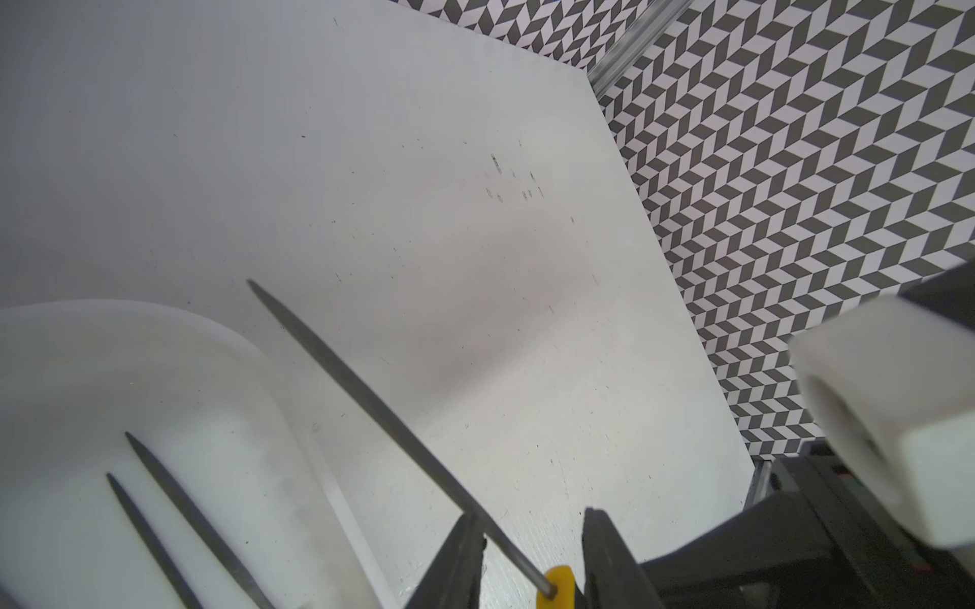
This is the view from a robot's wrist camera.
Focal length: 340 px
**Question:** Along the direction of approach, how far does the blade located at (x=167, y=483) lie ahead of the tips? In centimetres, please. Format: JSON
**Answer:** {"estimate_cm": 4.8}

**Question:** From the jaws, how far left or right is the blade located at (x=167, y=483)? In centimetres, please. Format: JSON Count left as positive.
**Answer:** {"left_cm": 16.0}

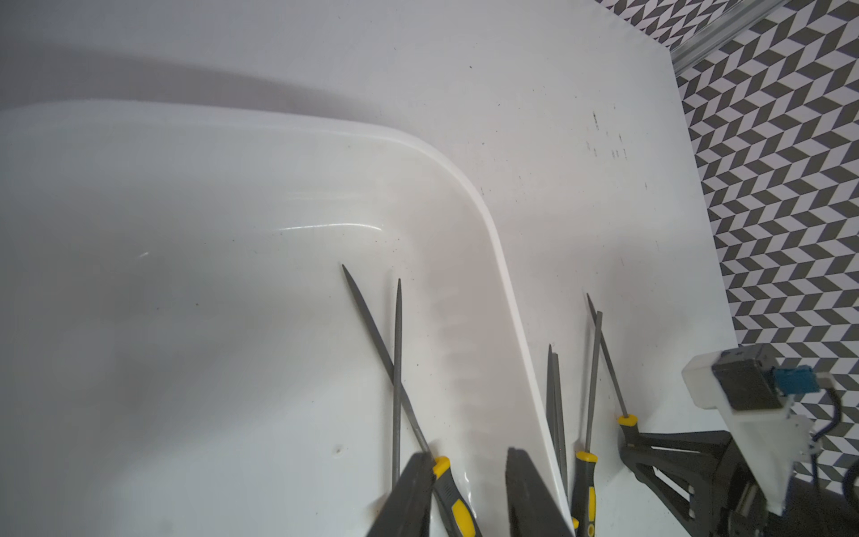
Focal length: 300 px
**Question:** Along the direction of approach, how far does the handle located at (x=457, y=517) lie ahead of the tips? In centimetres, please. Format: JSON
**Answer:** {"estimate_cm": 3.6}

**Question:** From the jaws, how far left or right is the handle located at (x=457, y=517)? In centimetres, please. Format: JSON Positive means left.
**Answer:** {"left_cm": -0.6}

